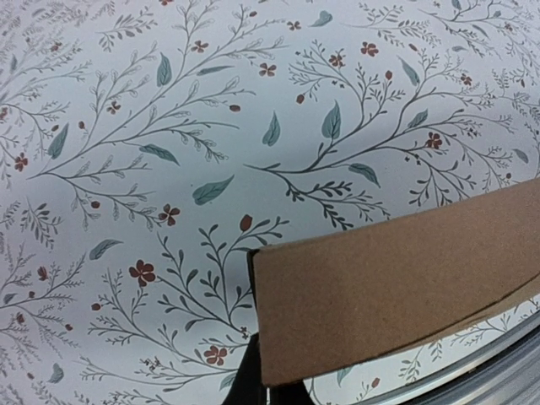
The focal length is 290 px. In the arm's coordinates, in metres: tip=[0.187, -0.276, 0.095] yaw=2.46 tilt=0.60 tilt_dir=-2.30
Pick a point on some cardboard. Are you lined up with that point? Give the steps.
Cardboard: at (351, 297)
Going straight down, the gripper lands at: (268, 347)
Error right in the picture ≈ 0.024 m
Error up in the picture ≈ 0.022 m
Picture right, in the arm's axes = (cos(yaw), sin(yaw)) = (cos(2.46), sin(2.46)) = (-0.777, 0.630)
Picture up, in the arm's axes = (-sin(yaw), cos(yaw)) = (-0.630, -0.777)
Move = error right × picture right + error up × picture up = 0.024 × (-0.777, 0.630) + 0.022 × (-0.630, -0.777) = (-0.033, -0.002) m
Target = tip + move = (0.187, -0.276) + (-0.033, -0.002) = (0.154, -0.278) m
Distance to move = √((-0.033)² + (-0.002)²) = 0.033 m
Lined up (within 0.02 m)? 0.033 ≥ 0.02, so no
